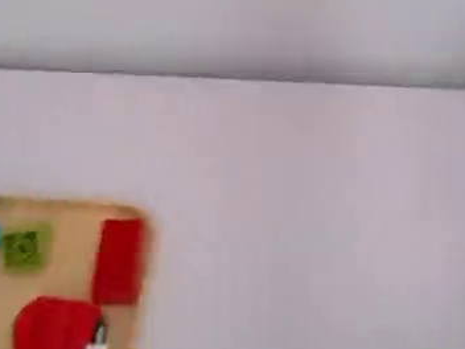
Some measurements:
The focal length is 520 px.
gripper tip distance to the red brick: 32.5 centimetres
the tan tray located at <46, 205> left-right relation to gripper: left
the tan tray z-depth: 45.5 centimetres
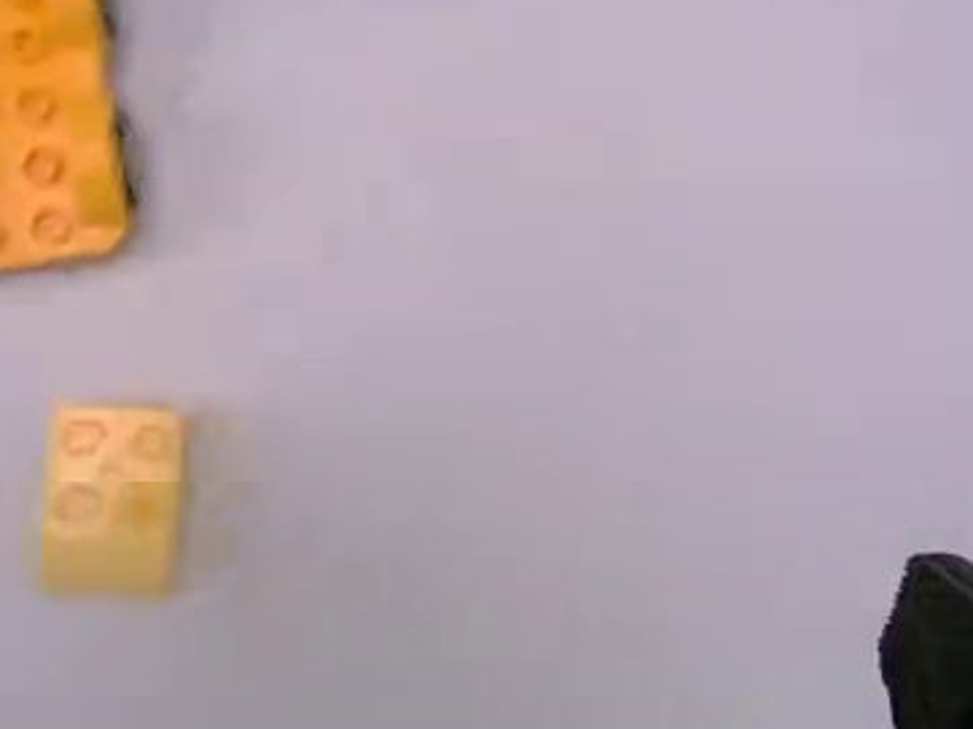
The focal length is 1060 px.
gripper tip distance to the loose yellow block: 17.4 centimetres
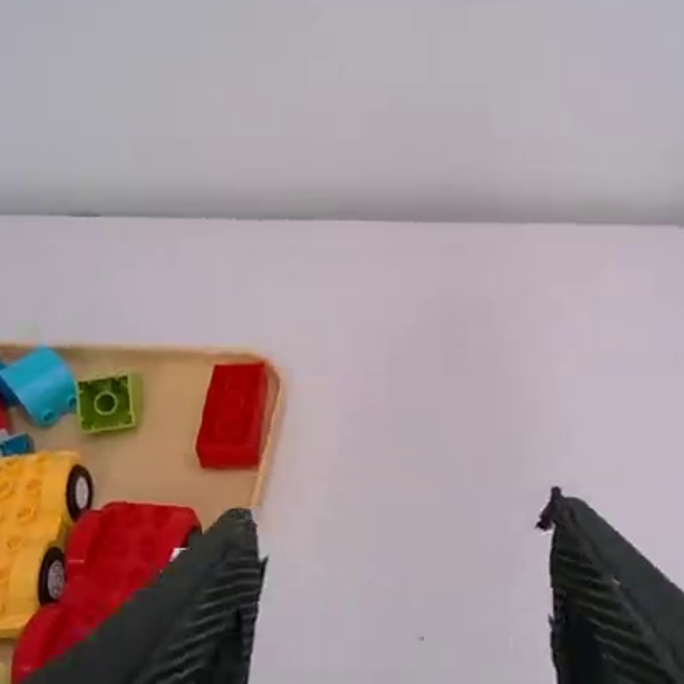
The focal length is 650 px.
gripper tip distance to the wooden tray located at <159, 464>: 32.0 centimetres
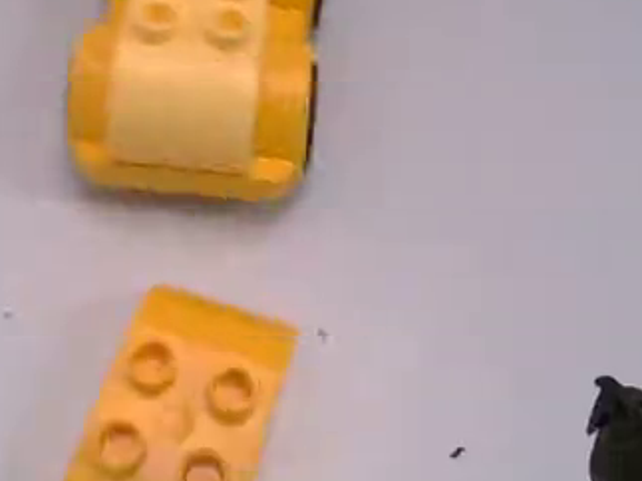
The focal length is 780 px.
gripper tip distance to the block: 5.1 centimetres
